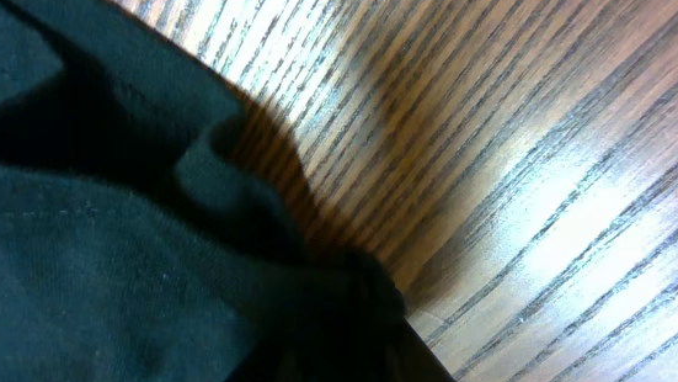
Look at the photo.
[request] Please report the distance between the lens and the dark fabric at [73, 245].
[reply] 3.4 in
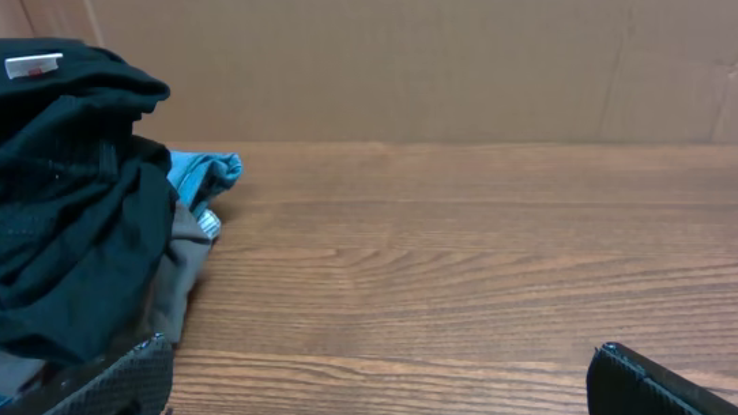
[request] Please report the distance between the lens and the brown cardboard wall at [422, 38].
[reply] 21.8 in
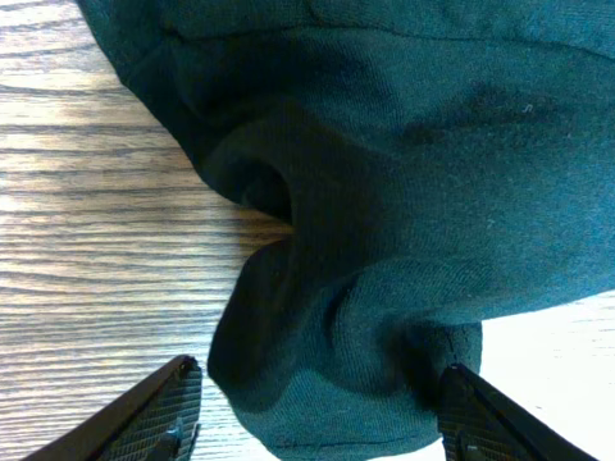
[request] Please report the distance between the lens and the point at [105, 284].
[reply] 5.2 in
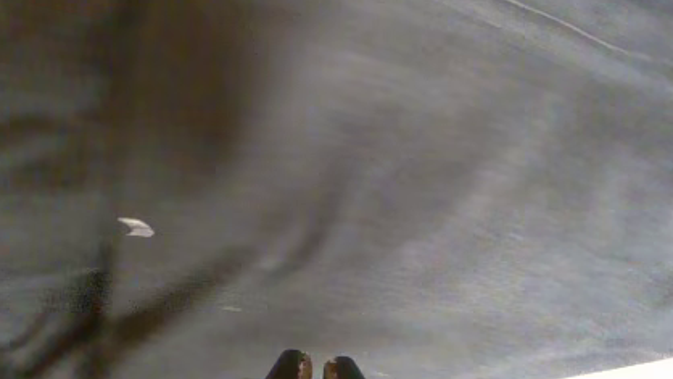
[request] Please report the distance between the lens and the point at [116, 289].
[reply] 5.4 in
